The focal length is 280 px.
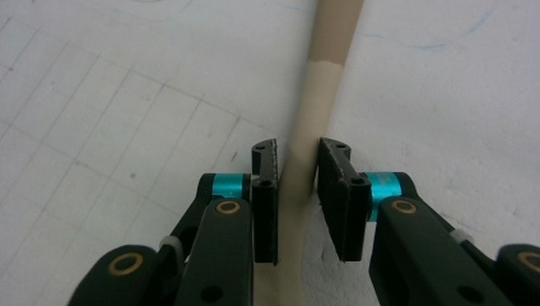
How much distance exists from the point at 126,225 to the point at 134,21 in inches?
3.76

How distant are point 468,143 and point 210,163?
10.5cm

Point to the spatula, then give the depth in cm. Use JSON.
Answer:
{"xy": [325, 82], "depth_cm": 11.5}

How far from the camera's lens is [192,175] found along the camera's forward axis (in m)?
0.114

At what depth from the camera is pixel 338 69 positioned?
0.394 ft

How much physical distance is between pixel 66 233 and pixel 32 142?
4.5 cm

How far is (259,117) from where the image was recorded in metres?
0.119

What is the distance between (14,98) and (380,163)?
16.7 centimetres

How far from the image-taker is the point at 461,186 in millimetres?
106

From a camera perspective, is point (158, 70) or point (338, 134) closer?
point (338, 134)

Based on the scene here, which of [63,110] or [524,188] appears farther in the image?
[63,110]

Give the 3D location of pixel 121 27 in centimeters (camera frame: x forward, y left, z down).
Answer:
(13.2, 7.1, -6.1)

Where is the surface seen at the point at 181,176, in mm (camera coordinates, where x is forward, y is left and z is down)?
(115, 36, 10)

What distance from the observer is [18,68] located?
131 mm

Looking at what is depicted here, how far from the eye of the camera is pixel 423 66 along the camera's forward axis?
11.9 centimetres

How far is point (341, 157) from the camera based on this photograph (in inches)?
3.24

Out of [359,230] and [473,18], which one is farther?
[473,18]

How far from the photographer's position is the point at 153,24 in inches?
5.18
